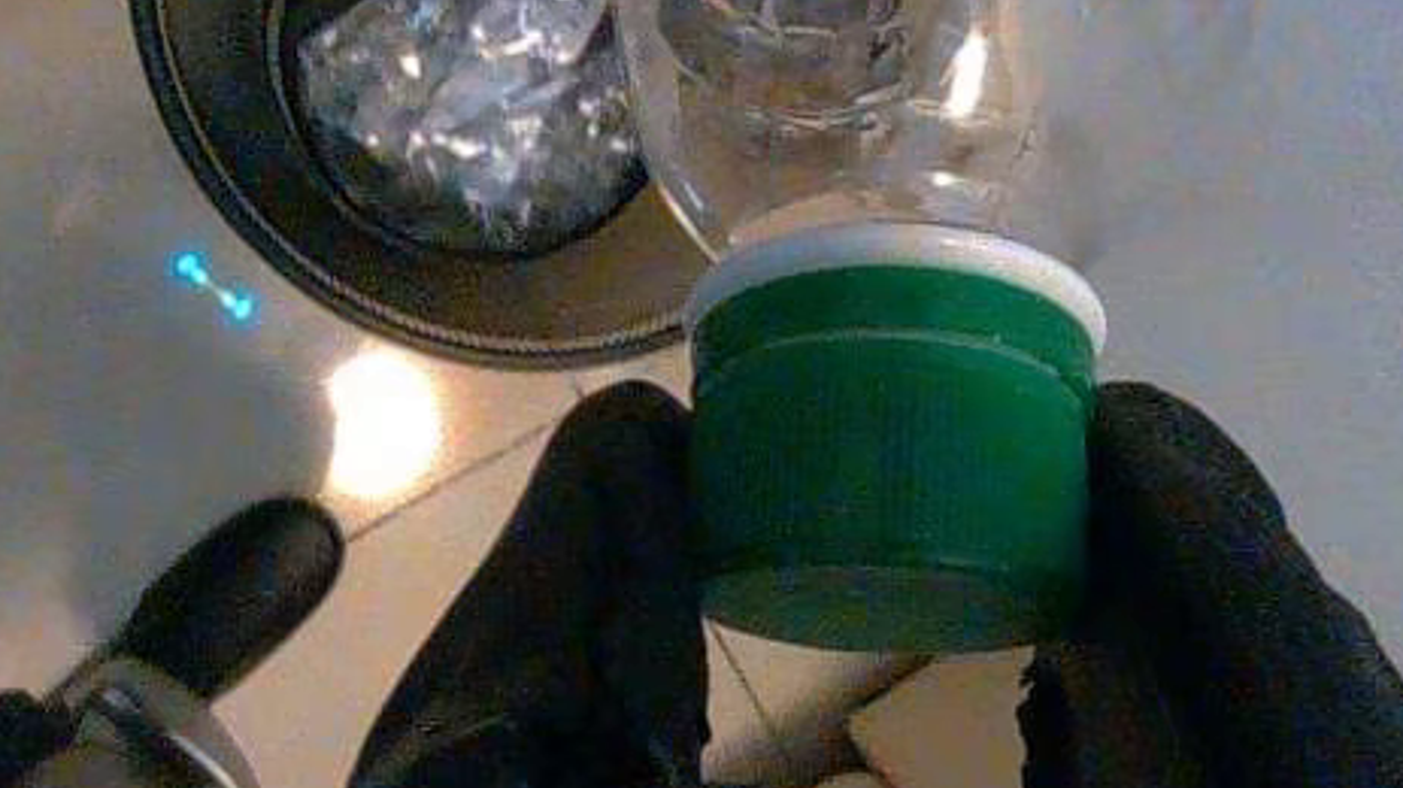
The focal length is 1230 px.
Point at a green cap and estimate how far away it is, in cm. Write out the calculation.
Pixel: (886, 440)
Endpoints: (691, 451), (1085, 463)
Apparent span = sqrt((1085 - 691)^2 + (463 - 451)^2) = 394 px
Real span: about 2.7 cm
Distance = focal length * real span / apparent span = 1230 * 2.7 / 394 = 8.4 cm
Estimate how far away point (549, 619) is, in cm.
7.1
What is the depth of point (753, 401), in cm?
8.5
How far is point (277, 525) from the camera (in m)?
0.649
